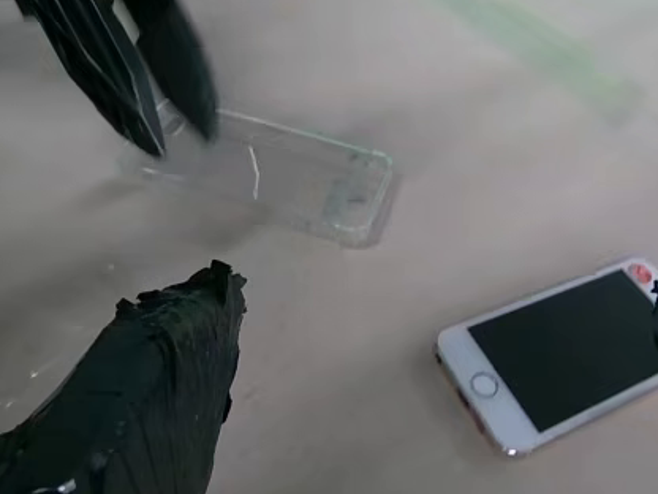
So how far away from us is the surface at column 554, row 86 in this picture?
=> It's about 37.6 cm away.
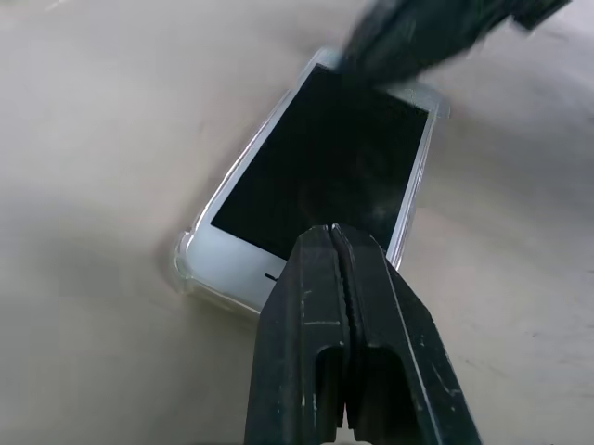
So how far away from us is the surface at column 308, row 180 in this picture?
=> It's about 11.9 cm away.
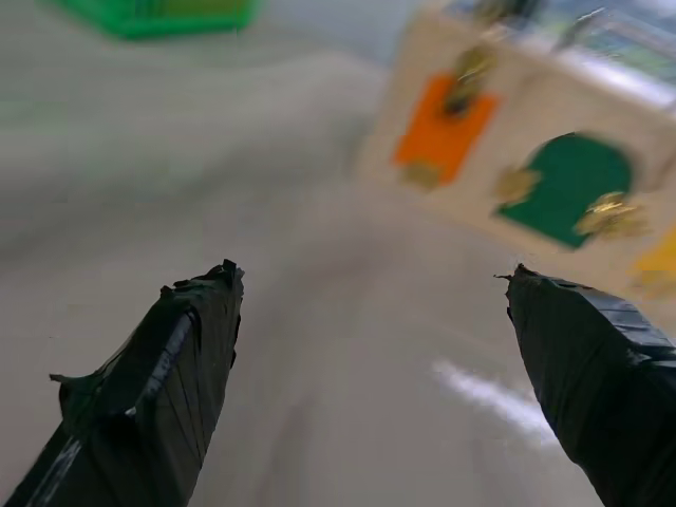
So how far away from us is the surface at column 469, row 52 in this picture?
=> It's about 22.5 cm away.
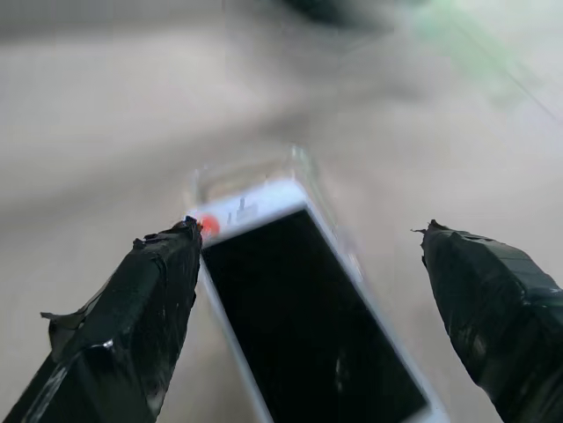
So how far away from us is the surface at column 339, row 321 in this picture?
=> It's about 13.7 cm away.
